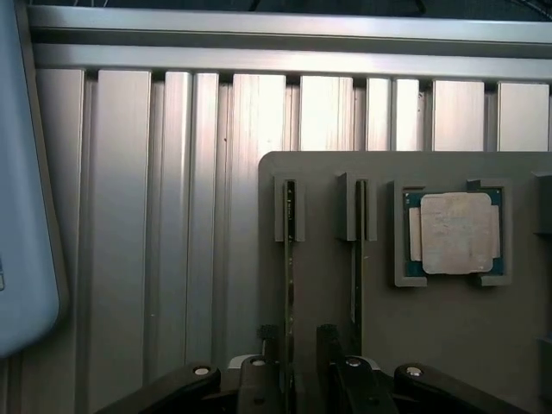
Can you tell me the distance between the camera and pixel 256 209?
198mm

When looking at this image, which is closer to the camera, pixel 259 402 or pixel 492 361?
pixel 259 402

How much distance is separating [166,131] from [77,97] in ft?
0.185

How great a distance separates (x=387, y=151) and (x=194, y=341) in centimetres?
15.8

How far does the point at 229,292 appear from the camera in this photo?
19.7cm

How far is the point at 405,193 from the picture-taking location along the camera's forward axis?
183mm

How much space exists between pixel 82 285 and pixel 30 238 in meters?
0.045

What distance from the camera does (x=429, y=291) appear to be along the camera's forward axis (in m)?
0.192

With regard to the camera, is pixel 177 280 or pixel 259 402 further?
pixel 177 280

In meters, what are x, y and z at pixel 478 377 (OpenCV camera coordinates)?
(0.117, 0.095, 0.193)

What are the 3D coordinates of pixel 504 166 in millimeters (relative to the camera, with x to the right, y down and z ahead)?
(133, -26, 195)

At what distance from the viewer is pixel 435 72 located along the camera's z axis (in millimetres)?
203

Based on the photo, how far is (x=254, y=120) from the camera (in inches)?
7.92

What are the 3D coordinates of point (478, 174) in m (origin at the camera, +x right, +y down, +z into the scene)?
(0.117, -0.021, 0.194)

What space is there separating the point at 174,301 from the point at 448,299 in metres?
0.158

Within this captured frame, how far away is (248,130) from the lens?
20.1 cm

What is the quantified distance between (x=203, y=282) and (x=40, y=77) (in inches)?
6.08

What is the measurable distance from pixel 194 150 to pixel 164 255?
64mm

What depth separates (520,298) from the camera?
7.61 inches

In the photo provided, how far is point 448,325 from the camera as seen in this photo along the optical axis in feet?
0.631
